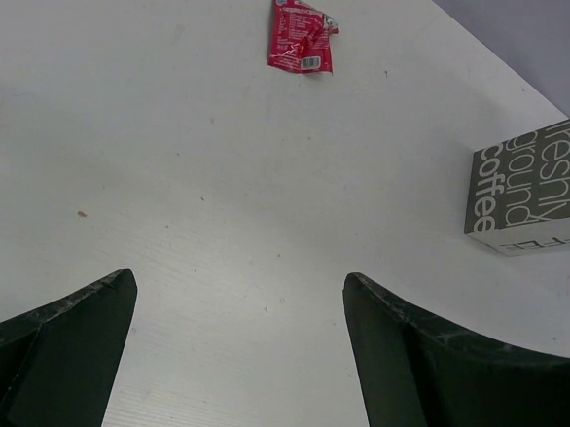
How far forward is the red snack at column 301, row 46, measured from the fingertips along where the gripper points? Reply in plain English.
About 348 mm, forward only.

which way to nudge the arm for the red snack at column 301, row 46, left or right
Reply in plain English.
Right!

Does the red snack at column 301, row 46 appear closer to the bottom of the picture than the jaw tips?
No.

